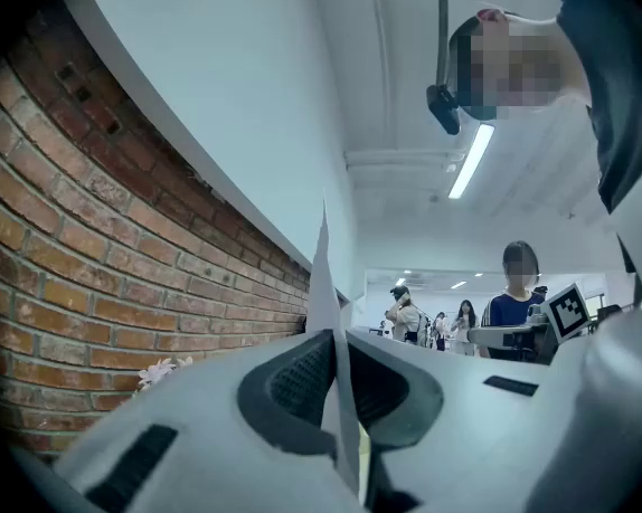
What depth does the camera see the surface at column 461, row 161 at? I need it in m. The depth is 1.398m.
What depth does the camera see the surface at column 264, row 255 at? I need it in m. The depth is 0.811m.
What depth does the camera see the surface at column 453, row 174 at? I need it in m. The depth is 1.833m.
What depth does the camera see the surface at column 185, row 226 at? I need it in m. The depth is 0.420m.
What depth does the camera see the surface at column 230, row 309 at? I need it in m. The depth is 0.616m.
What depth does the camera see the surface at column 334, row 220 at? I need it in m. The depth is 1.507m.
